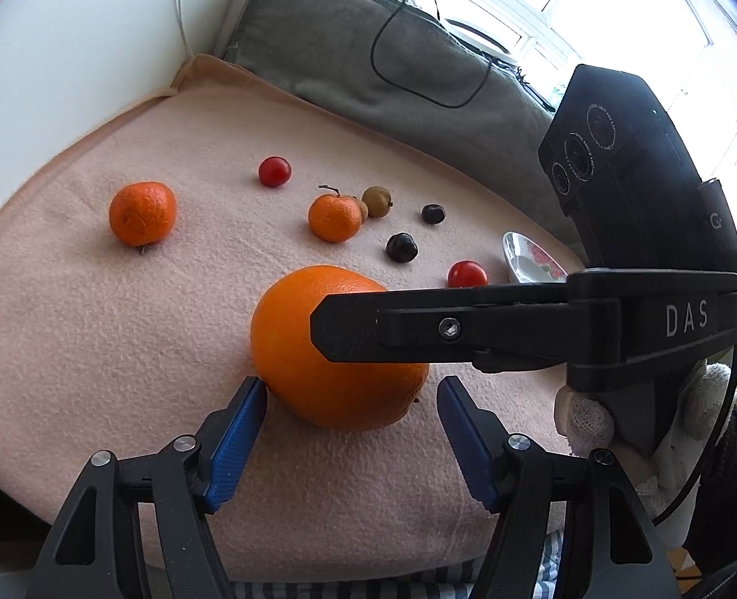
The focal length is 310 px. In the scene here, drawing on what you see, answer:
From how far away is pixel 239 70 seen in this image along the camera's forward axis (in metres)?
0.288

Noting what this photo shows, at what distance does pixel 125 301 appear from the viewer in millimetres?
114

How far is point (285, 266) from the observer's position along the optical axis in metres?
0.180

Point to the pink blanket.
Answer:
(81, 318)

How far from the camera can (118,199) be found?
11.5cm

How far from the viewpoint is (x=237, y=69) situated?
0.286m

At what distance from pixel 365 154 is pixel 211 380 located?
1.045ft

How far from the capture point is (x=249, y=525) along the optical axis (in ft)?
0.293

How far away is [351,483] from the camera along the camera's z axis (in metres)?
0.119

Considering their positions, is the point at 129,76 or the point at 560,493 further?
the point at 129,76

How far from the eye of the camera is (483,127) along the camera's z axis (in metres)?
0.370

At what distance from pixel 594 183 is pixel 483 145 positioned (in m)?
0.349

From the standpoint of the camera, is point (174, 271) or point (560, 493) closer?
point (560, 493)

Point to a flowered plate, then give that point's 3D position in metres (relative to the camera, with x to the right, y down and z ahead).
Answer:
[525, 262], at (0.197, -0.045, 0.351)

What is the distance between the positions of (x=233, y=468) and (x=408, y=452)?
93 mm

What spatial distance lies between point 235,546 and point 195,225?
0.171m

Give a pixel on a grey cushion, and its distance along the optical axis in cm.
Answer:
[359,50], 30.5 cm

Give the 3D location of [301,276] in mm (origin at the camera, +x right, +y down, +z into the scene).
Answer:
(-26, -9, 118)

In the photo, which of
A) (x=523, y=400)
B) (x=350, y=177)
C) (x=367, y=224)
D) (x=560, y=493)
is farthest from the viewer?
(x=350, y=177)

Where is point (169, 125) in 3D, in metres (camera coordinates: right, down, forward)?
(-0.185, -0.166, 0.215)

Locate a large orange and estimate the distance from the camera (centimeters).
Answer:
[308,369], 9.9 centimeters
